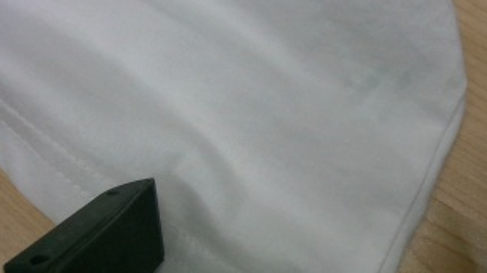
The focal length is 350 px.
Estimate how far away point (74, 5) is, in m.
0.128
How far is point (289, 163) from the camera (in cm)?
11.2
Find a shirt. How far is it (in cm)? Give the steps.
Location: (278, 136)
Edge pixels: (2, 167), (439, 167)
Size in pixels = 439 − 2 = 437 px
Real size ≈ 14.1 cm
Distance = focal length × real size ÷ size in pixels = 350 × 14.1 ÷ 437 = 11.3 cm
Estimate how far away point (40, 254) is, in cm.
5.6
